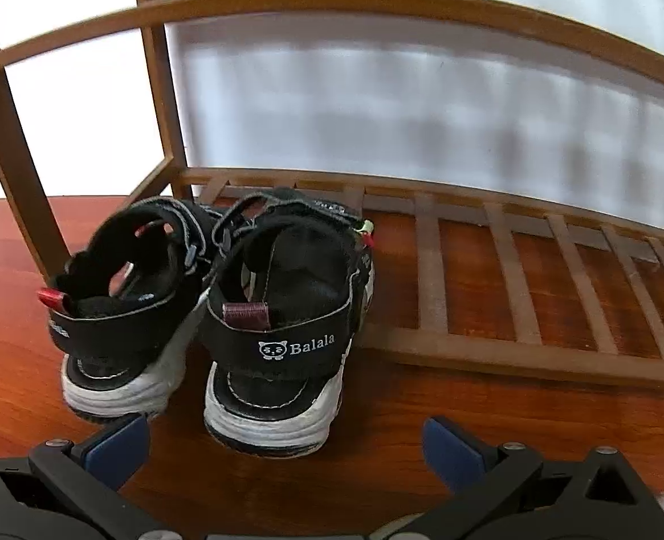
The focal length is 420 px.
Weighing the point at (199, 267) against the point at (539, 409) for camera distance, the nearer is the point at (199, 267).
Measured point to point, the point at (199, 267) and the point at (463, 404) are 206 mm apart.
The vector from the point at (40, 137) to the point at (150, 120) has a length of 193 mm.
